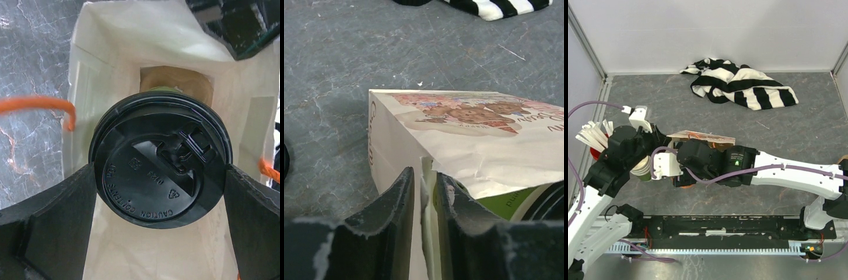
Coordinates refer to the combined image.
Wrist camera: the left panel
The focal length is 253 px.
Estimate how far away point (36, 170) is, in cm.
33.7
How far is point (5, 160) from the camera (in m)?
0.315
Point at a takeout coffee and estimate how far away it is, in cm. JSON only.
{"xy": [159, 157], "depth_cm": 14.4}
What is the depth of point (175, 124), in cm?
13.5
